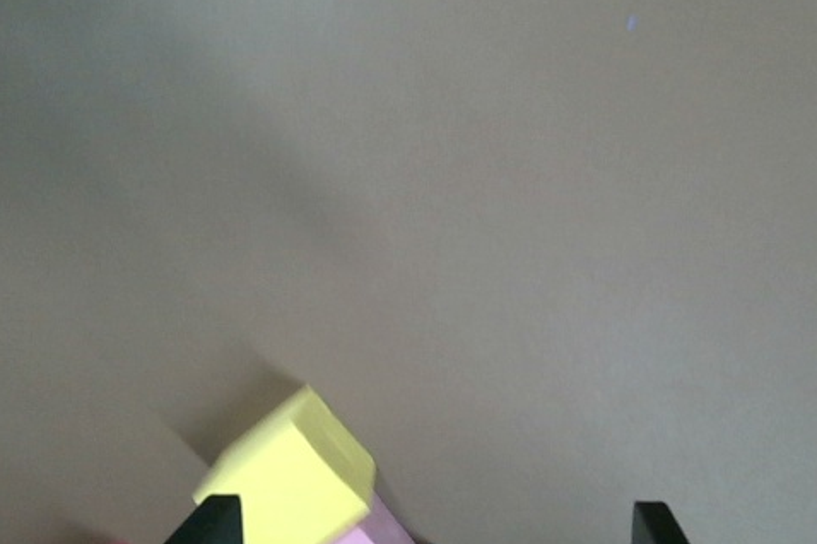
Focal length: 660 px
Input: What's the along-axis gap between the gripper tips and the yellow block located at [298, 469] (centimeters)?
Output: 15.2
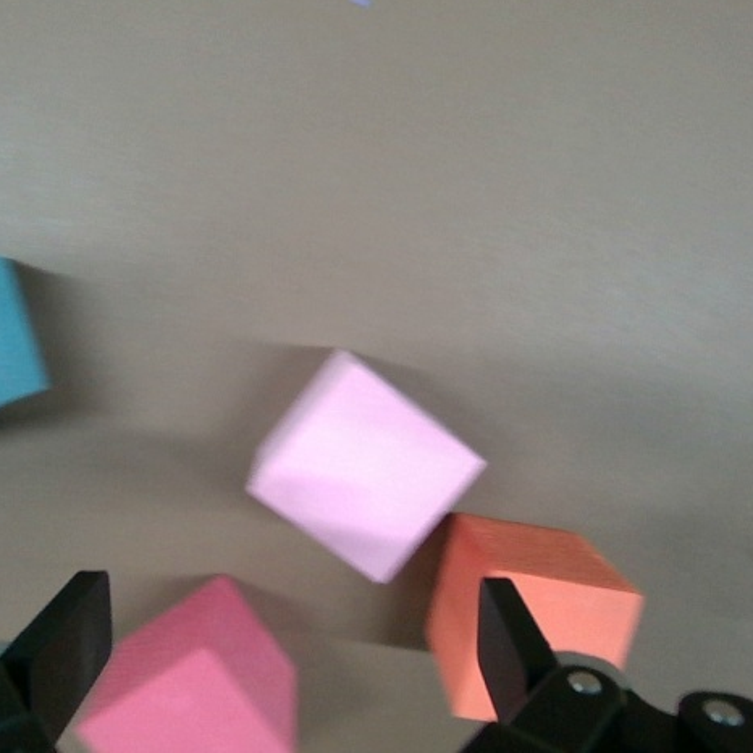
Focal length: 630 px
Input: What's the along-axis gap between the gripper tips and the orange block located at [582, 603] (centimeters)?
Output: 6.8
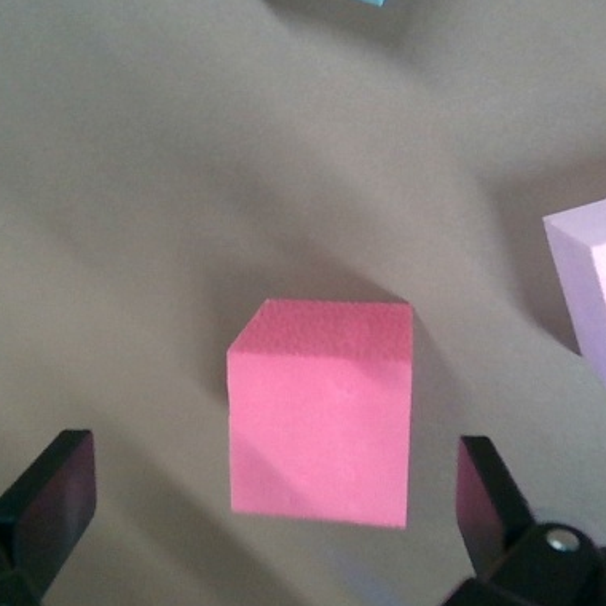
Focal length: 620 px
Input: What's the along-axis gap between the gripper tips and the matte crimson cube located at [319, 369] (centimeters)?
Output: 3.5
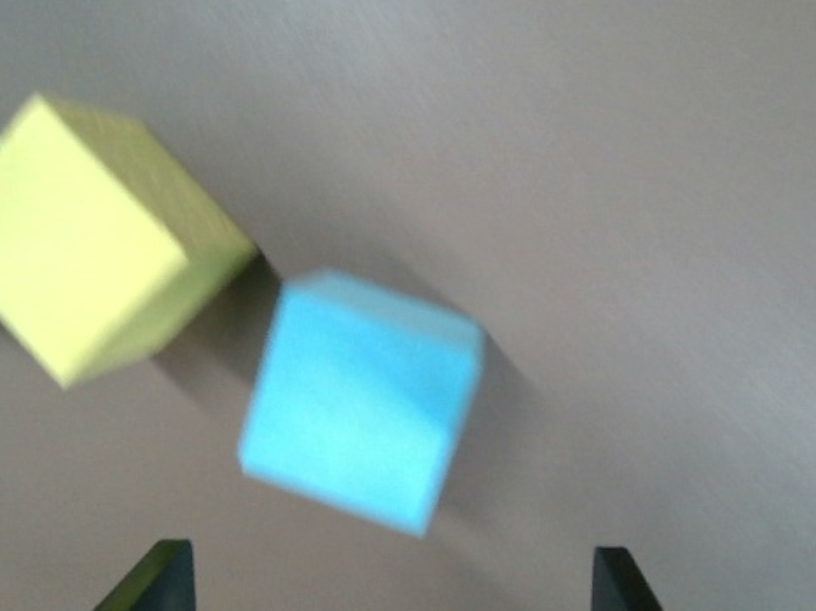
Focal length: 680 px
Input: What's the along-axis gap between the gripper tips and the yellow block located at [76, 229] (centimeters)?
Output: 4.5
